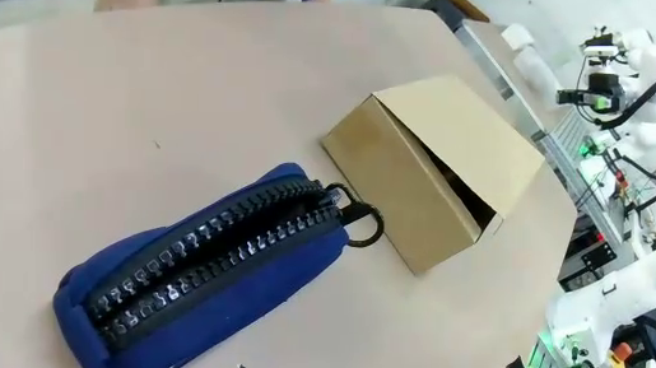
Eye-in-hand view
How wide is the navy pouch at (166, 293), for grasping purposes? 69 millimetres
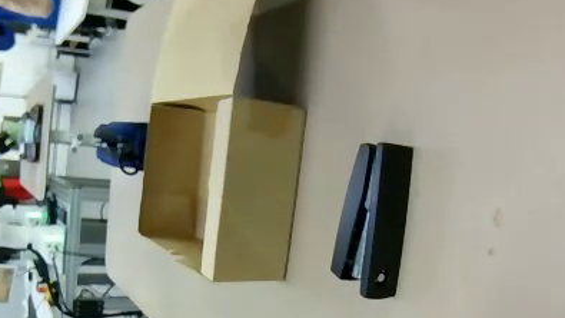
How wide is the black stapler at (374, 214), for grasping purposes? 53 millimetres
